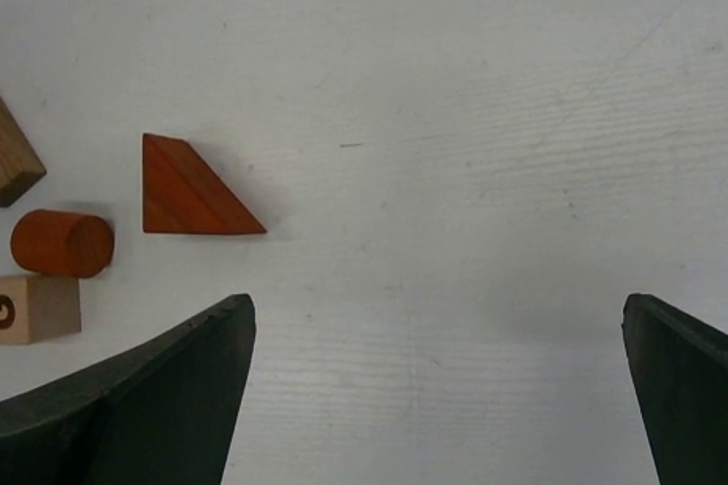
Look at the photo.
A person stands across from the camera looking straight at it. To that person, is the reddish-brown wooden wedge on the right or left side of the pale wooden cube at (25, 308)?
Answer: left
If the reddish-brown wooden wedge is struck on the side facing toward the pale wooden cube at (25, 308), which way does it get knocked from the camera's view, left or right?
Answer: right
